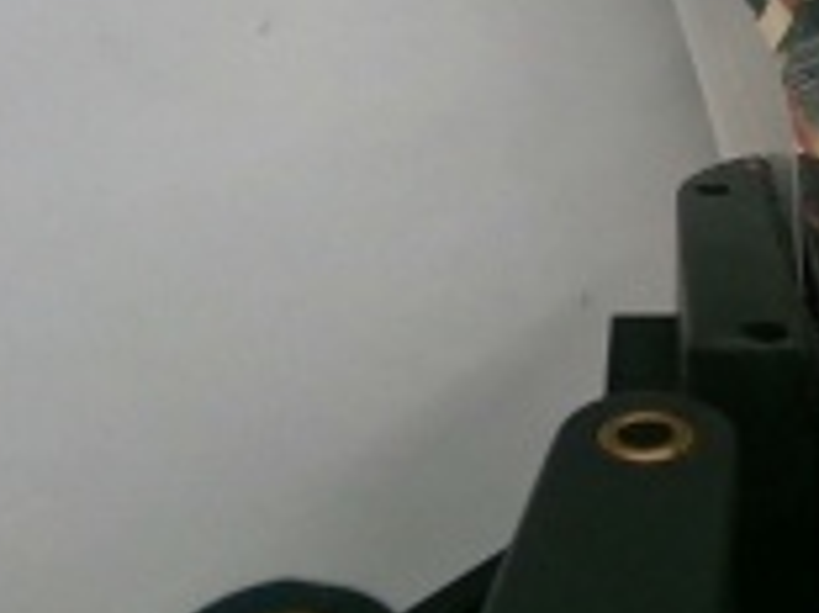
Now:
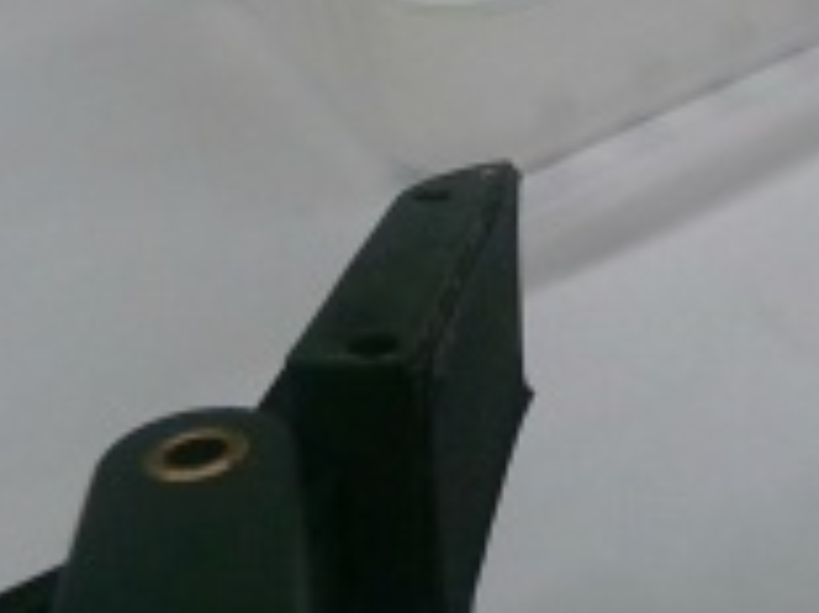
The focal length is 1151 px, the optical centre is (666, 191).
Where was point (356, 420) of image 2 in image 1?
on the gripper
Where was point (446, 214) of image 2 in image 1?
on the gripper
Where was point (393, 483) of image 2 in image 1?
on the gripper
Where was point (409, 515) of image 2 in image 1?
on the gripper
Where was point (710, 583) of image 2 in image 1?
out of view
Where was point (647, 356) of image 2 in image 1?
out of view
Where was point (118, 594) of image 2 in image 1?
on the gripper
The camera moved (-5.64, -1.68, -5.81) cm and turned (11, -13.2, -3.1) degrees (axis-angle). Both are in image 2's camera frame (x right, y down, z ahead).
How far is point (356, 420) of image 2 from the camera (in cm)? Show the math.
Same point in image 1: it moves with the camera, so can't triangulate
Depth ≈ 7.4 cm
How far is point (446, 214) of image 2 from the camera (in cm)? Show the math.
Same point in image 1: it moves with the camera, so can't triangulate
Depth ≈ 9.4 cm
